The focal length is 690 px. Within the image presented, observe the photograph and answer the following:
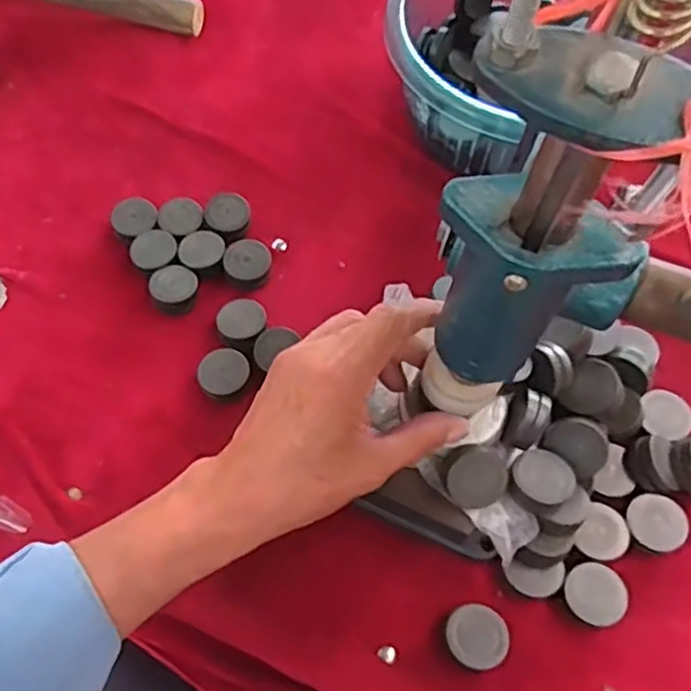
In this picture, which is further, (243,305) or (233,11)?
(233,11)

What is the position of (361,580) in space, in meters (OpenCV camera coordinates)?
(0.008, 0.136, 0.398)

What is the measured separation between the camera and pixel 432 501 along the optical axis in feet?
1.292

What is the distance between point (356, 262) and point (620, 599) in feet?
0.873

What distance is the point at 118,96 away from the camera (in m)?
0.544

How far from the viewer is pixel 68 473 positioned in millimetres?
412

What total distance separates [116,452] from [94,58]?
0.342 metres

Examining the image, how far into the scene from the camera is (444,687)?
1.223ft

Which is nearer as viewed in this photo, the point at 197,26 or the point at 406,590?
the point at 406,590

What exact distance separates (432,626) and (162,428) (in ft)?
0.651

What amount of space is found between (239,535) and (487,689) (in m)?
0.161

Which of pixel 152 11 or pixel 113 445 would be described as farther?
pixel 152 11

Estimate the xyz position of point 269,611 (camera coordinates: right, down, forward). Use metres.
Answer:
(-0.044, 0.154, 0.388)

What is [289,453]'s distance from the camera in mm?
328

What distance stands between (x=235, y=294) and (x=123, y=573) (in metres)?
0.215

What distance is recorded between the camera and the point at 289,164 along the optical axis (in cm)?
54.3

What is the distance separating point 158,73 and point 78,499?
14.18 inches

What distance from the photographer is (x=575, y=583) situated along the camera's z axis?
39.5 cm

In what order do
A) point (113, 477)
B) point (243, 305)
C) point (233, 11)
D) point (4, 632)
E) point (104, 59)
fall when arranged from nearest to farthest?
point (4, 632) < point (113, 477) < point (243, 305) < point (104, 59) < point (233, 11)

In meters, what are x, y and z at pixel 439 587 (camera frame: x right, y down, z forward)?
(0.051, 0.137, 0.394)

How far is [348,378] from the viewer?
0.323 metres

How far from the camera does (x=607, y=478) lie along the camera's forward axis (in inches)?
16.90

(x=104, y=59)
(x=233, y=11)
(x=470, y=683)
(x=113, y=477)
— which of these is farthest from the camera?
(x=233, y=11)
